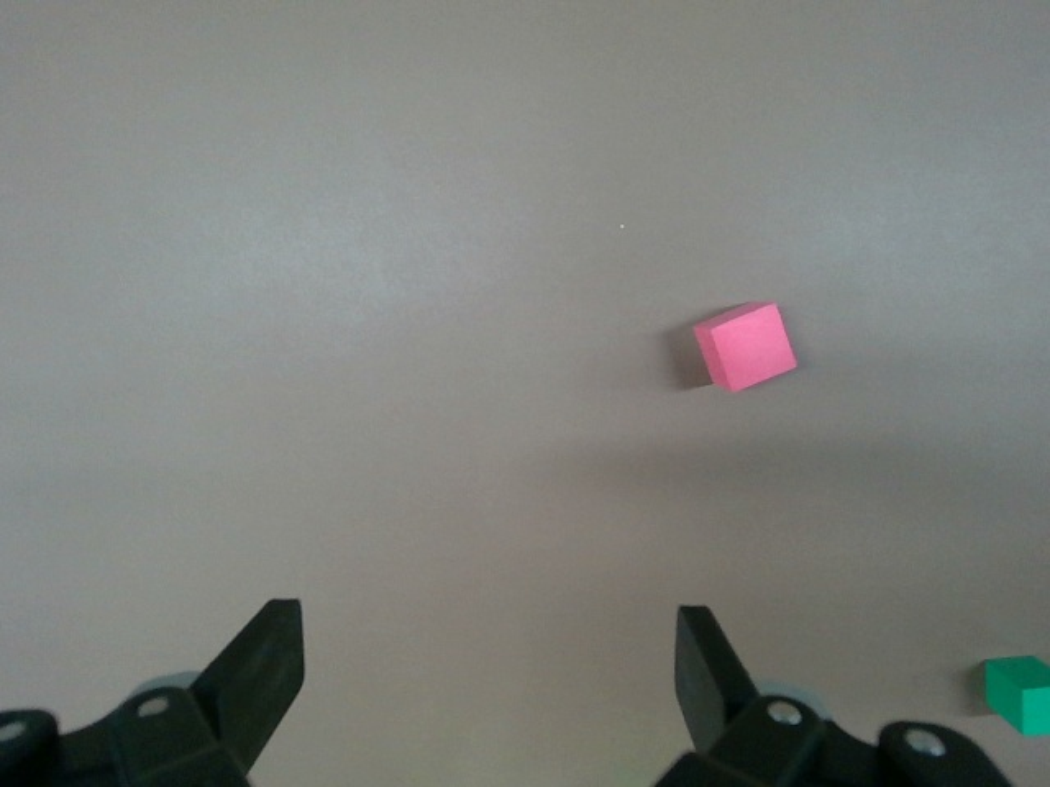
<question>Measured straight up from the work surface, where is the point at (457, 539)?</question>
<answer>About 0 mm.</answer>
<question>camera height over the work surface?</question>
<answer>About 601 mm.</answer>
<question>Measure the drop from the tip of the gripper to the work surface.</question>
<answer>About 449 mm.</answer>
